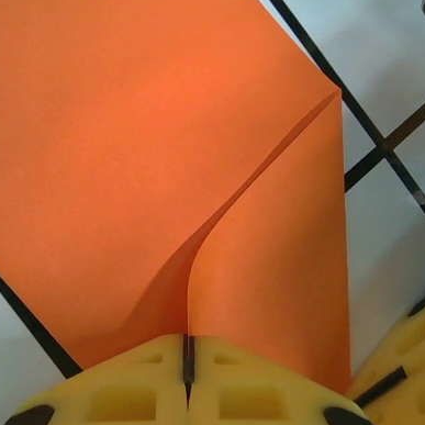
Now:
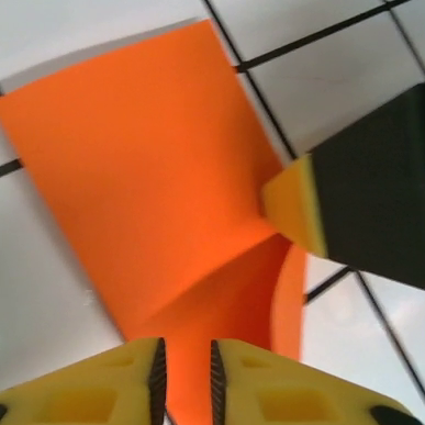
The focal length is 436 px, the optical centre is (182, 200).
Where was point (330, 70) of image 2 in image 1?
out of view
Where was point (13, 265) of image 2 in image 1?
out of view
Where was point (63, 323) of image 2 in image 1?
out of view
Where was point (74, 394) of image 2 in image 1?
on the gripper
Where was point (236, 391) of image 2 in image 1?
on the gripper
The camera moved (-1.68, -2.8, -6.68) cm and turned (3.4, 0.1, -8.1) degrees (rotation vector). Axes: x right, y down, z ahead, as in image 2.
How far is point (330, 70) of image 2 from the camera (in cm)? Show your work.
In image 1: out of view, so can't triangulate
Estimated depth ≈ 20.8 cm
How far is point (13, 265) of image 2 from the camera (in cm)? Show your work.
In image 1: out of view, so can't triangulate
Estimated depth ≈ 14.8 cm
